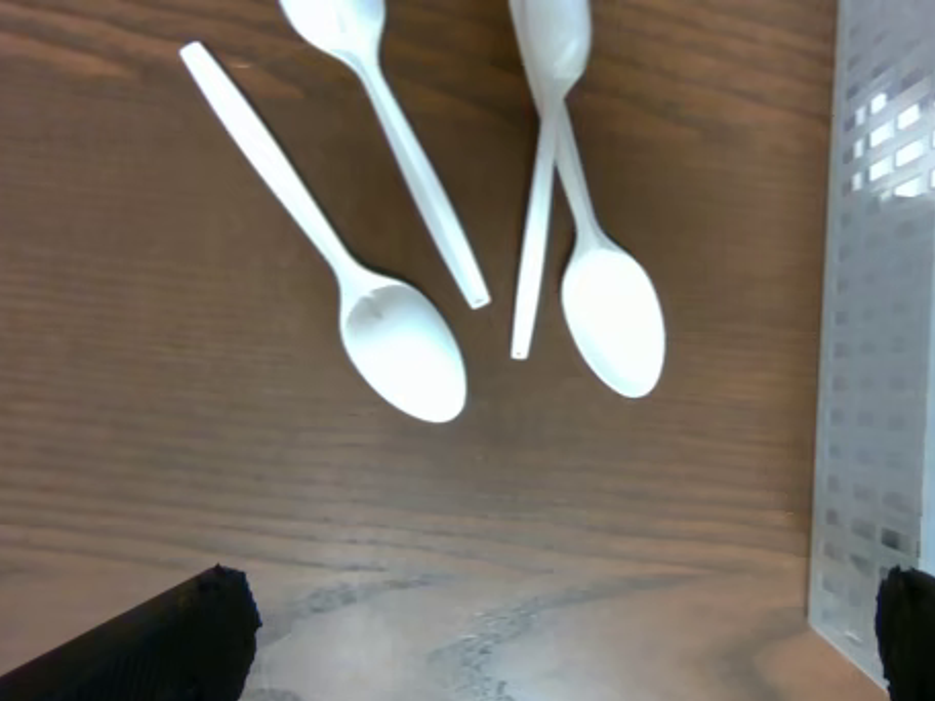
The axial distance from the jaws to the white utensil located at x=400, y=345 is 15.7 cm.
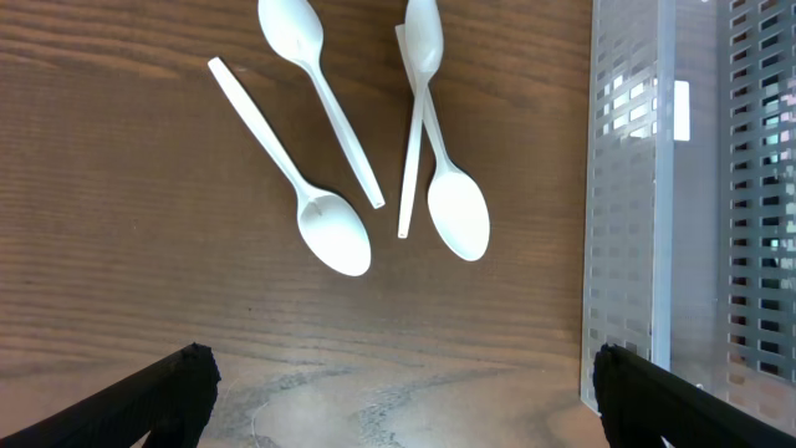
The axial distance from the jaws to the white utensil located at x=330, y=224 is 15.9 cm.
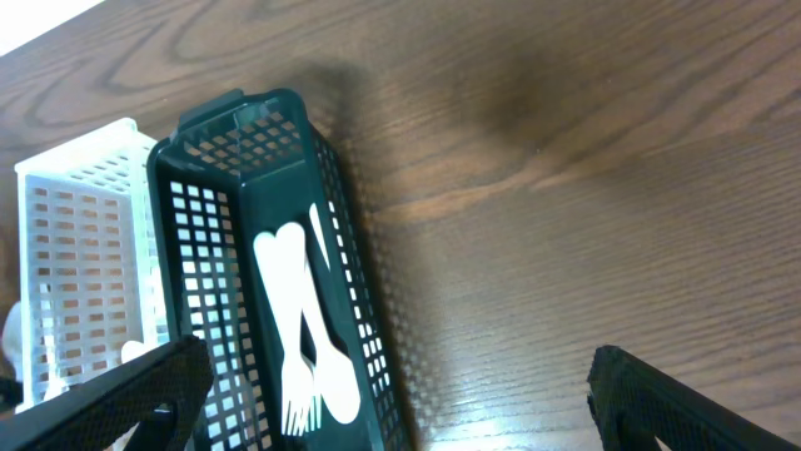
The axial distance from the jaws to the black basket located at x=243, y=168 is 24.9 cm.
